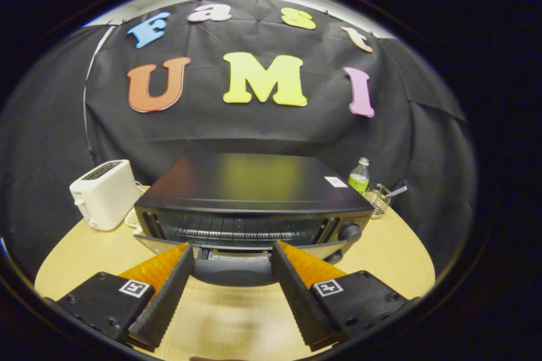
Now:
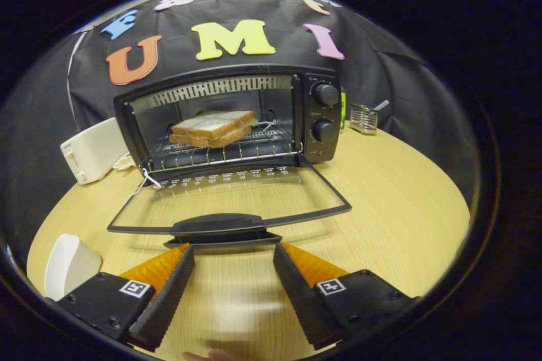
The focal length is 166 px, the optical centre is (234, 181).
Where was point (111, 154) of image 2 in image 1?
[124, 202]
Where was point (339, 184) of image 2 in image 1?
hidden
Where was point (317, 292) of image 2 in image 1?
on the gripper
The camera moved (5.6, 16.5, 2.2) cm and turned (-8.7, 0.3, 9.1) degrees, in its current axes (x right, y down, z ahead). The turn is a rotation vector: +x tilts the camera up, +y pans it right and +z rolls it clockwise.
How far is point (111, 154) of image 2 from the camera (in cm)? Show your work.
Same point in image 1: (124, 202)
Lens distortion: too large to triangulate
Estimated depth ~ 38.9 cm
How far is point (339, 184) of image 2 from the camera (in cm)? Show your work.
Same point in image 1: hidden, so can't triangulate
Estimated depth ~ 22.2 cm
